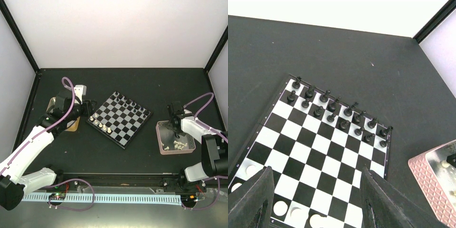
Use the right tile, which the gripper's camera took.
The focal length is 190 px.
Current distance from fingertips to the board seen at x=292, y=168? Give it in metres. ~0.228 m
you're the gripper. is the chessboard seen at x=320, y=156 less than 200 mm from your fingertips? no
